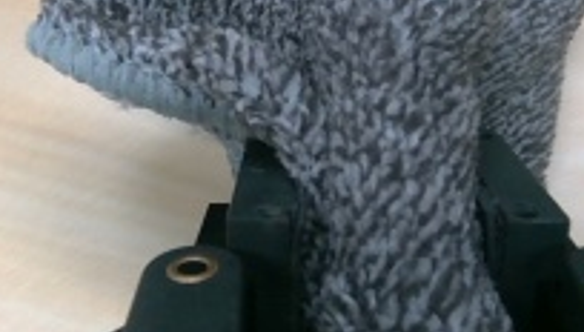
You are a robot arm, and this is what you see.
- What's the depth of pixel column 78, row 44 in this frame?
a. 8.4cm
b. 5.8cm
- a. 8.4cm
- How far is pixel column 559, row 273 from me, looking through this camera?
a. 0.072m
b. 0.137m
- a. 0.072m
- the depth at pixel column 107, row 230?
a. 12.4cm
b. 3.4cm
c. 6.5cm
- a. 12.4cm
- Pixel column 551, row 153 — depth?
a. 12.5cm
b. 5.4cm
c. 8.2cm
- a. 12.5cm
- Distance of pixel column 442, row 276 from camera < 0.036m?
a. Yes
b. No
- b. No
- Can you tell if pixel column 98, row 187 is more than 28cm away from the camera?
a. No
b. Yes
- a. No
